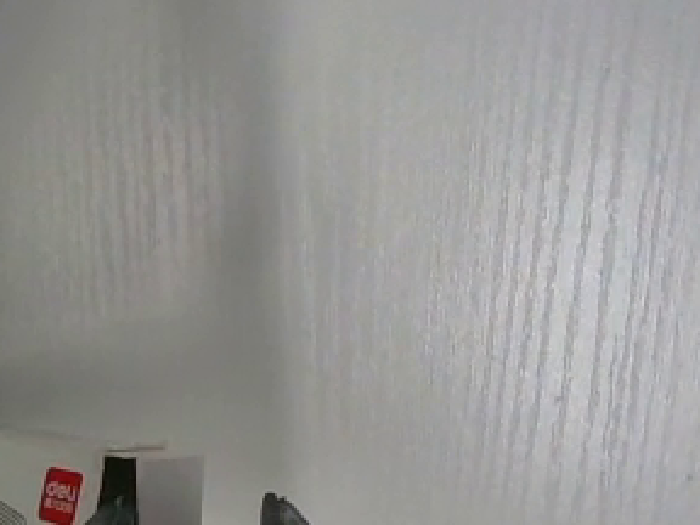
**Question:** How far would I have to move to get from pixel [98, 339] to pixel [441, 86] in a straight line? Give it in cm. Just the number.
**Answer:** 7.8

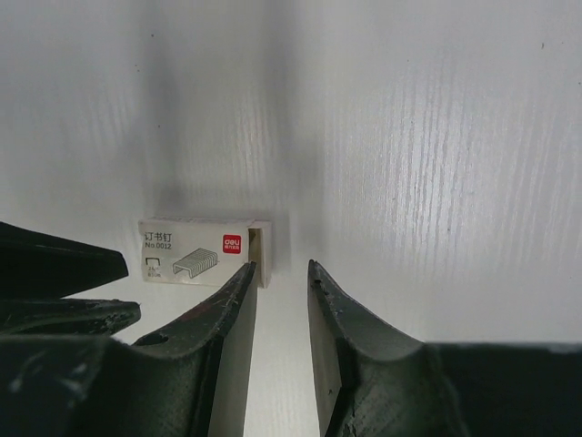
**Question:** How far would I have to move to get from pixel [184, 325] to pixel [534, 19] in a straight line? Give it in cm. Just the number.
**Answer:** 16.8

